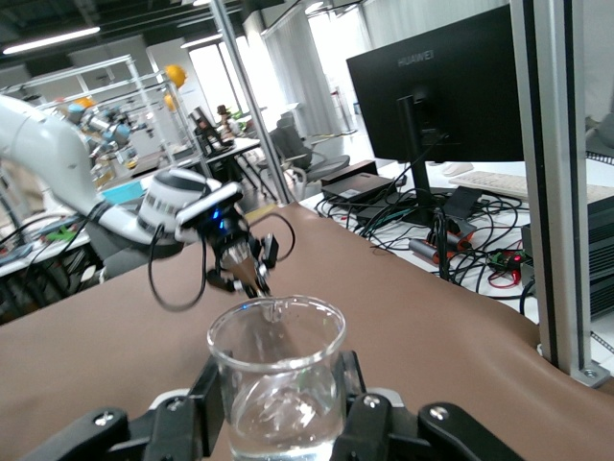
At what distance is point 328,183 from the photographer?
144.2 cm

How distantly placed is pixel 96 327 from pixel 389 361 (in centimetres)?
83.3

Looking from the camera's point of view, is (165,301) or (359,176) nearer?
(165,301)

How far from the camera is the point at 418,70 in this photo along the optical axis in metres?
0.89

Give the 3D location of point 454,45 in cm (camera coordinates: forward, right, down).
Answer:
(79.8, 31.4, -40.4)

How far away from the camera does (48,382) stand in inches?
32.54

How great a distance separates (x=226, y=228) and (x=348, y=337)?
0.29 metres

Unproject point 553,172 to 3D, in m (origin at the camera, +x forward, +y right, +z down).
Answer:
(0.361, 0.239, -0.058)

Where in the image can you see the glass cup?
(278, 370)

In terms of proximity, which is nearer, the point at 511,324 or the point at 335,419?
the point at 335,419

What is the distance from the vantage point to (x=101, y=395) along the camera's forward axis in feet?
2.38

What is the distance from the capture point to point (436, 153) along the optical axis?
970 mm

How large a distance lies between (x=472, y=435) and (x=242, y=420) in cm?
7.7

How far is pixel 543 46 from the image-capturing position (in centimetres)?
32.0

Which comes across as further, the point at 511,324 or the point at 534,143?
the point at 511,324

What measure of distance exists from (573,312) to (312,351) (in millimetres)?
399

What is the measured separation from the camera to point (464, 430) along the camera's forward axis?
9.9cm

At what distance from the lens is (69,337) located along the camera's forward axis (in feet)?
3.30
